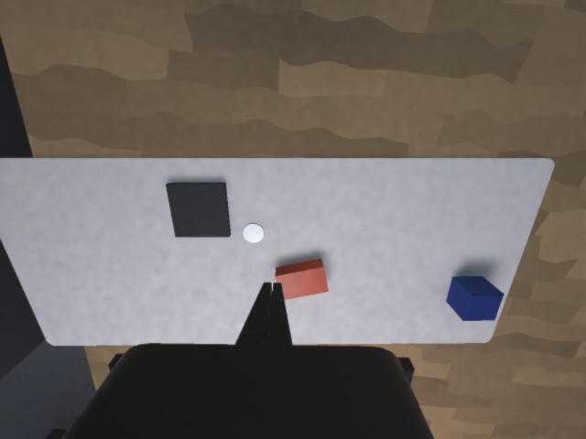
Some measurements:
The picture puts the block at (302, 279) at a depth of 29.8 centimeters.
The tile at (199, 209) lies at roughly 28.0 centimeters from the camera.
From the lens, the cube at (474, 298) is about 28.8 centimeters away.
